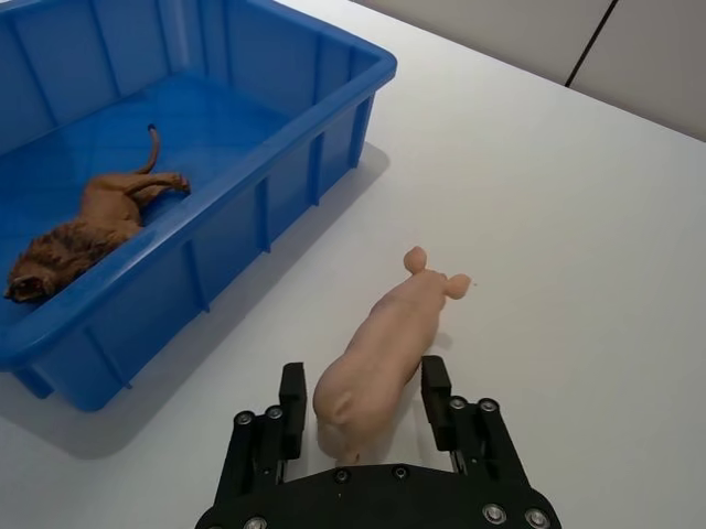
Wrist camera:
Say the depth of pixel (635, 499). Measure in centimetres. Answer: 18.2 centimeters
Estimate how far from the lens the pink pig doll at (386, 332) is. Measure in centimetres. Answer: 16.1 centimeters
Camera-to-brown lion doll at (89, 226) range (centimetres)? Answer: 18.4 centimeters
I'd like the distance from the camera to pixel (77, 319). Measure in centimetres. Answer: 12.3 centimeters
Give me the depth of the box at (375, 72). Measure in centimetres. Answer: 23.4 centimeters
